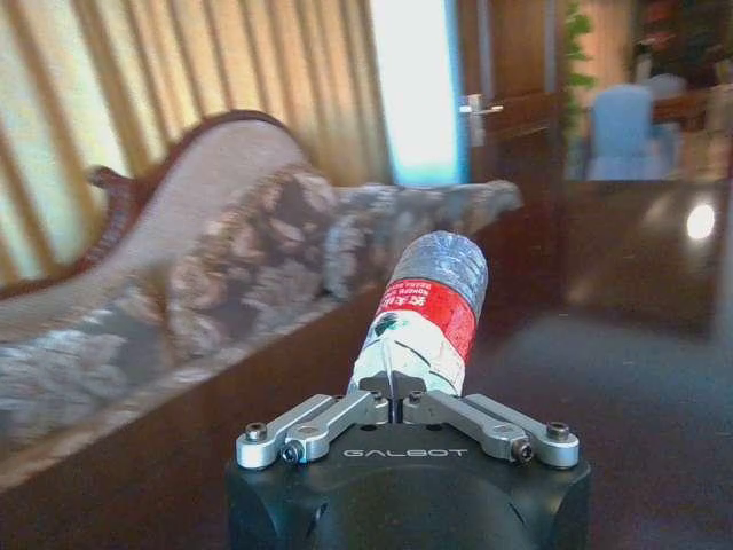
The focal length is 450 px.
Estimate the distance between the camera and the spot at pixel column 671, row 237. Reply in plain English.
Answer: Maybe 1.9 ft.
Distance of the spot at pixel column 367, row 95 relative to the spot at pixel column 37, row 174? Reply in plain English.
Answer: Approximately 6.2 ft.
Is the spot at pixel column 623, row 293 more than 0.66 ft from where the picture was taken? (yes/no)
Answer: yes
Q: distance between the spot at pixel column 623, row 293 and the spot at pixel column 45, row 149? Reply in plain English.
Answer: I'd say 6.5 ft.
